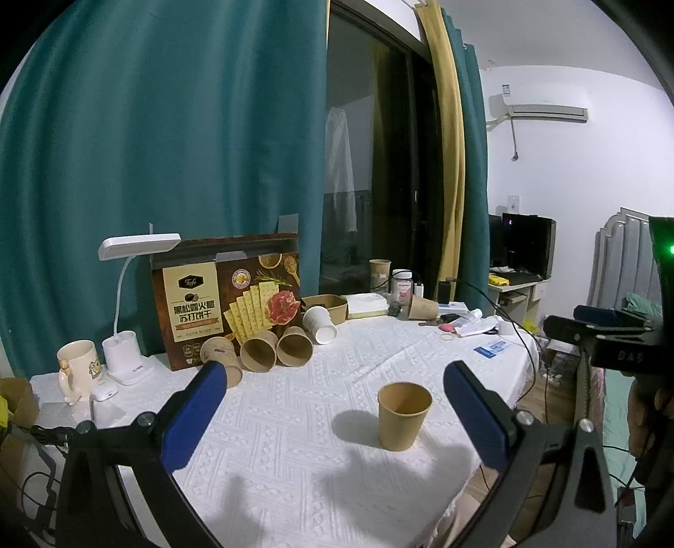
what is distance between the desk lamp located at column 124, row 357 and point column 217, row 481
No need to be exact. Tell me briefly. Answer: The desk lamp located at column 124, row 357 and point column 217, row 481 are 35 centimetres apart.
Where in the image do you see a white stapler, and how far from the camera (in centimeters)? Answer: This image doesn't seem to have a white stapler in it.
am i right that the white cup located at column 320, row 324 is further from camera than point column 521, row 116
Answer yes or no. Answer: No
